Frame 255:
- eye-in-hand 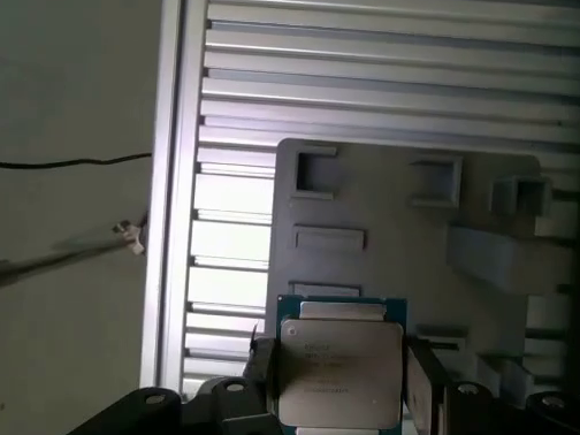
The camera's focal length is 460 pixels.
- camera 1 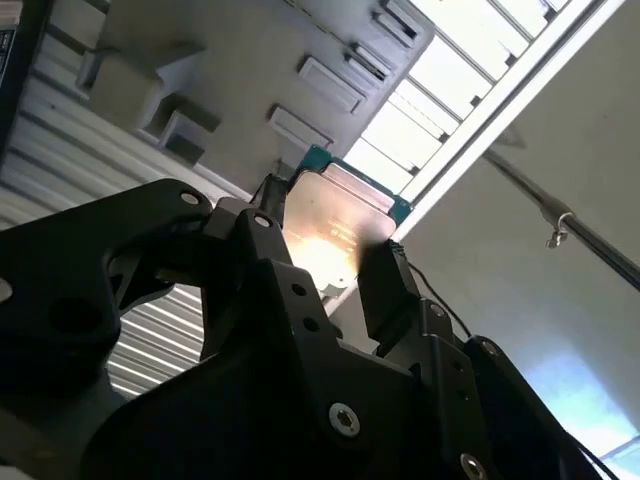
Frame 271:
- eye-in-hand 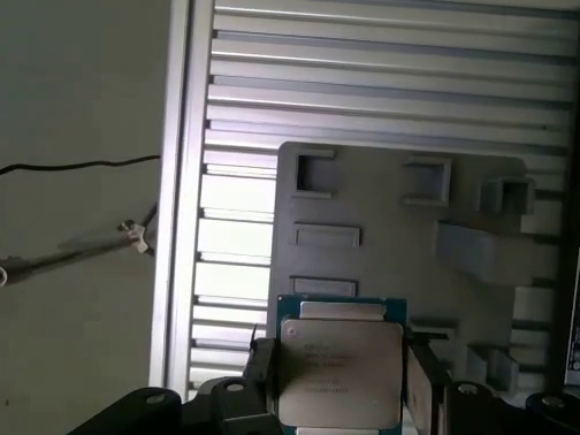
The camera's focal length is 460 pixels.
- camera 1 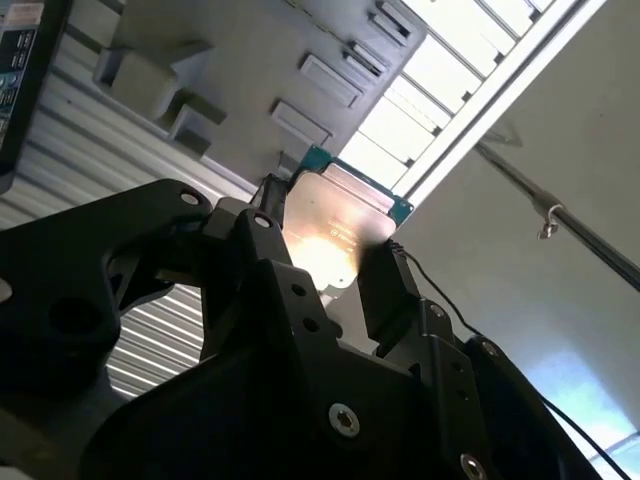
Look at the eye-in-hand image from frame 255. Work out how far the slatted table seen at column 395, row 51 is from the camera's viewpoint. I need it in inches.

Roughly 14.7 inches from the viewpoint.

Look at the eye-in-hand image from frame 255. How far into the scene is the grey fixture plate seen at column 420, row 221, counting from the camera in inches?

Around 14.6 inches.

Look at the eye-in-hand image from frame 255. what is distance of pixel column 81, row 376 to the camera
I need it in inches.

Around 49.9 inches.

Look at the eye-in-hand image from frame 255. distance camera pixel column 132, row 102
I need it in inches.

48.1 inches or so.

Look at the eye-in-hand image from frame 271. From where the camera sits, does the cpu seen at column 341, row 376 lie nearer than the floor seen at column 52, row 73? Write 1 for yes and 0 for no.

1

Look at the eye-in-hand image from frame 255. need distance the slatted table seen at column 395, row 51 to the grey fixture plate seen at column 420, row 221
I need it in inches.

roughly 5.6 inches

